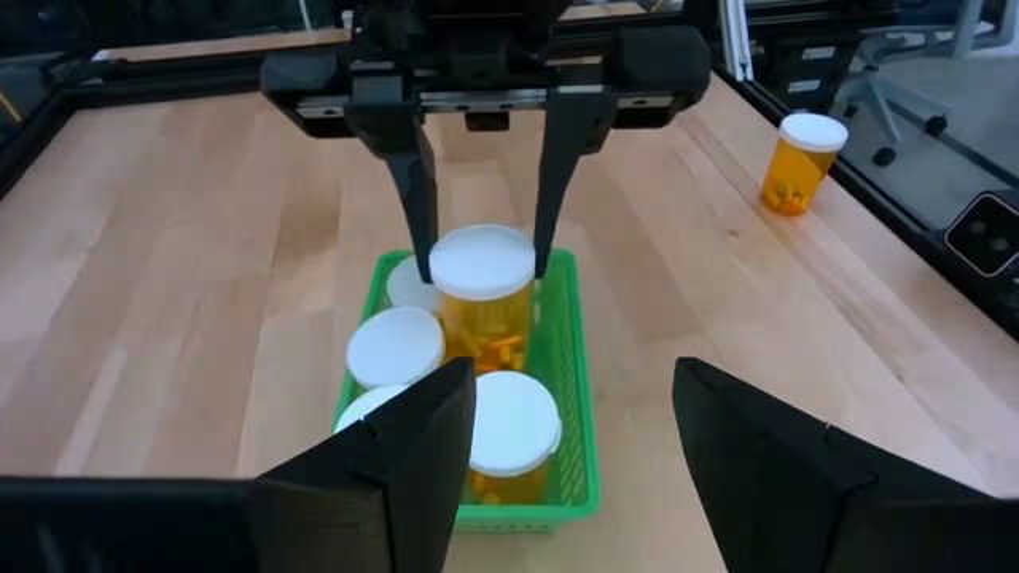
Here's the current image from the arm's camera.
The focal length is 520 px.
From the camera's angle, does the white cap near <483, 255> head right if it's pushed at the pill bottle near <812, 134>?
yes
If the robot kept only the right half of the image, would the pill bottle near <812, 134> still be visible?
yes
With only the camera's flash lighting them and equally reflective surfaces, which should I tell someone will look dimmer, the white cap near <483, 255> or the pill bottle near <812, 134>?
the pill bottle
